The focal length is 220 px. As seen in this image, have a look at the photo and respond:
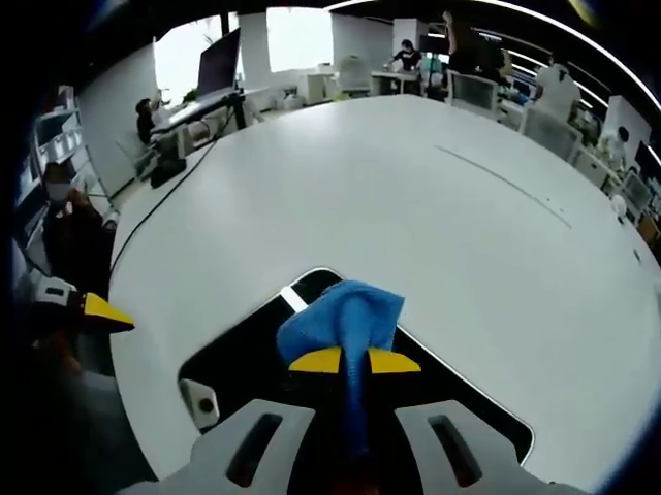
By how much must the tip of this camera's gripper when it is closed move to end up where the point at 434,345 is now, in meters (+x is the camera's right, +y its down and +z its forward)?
(0.051, 0.009, 0.004)

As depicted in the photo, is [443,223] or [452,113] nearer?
[443,223]

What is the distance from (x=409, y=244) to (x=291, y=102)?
4598 mm

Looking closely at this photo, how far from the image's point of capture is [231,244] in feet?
0.659

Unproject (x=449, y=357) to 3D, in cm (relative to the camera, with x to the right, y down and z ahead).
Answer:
(7.3, 7.2, 12.5)

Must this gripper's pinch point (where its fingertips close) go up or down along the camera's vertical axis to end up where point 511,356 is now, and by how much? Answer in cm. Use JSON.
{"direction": "down", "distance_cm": 2.4}

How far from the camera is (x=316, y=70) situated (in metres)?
3.322

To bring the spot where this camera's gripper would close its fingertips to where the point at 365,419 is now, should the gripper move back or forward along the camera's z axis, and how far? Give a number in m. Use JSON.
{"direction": "back", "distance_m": 0.051}

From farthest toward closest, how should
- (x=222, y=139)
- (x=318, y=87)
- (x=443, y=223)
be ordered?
(x=318, y=87) > (x=222, y=139) > (x=443, y=223)

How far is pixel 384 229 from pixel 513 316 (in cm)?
14.6

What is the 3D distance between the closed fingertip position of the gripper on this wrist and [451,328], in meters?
0.069

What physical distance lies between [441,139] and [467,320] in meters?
0.392

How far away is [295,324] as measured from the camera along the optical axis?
122mm

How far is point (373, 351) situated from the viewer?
0.103 meters

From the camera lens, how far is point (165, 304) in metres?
0.155

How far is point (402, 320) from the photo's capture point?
0.147 metres

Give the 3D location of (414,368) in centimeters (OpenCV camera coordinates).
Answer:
(3.1, 5.0, 8.1)

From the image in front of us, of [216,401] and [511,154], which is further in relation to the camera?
[511,154]

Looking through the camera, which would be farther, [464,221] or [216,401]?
[464,221]

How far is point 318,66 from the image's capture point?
3.063m

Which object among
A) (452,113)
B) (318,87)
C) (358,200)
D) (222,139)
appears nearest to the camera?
(358,200)

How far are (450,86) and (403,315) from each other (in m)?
2.031

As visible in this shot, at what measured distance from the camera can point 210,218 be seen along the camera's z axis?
0.766ft

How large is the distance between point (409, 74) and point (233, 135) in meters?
4.157

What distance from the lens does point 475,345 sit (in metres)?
0.127

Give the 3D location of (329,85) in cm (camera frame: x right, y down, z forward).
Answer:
(-26.9, -335.1, 338.8)

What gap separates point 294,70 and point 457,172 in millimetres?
5068
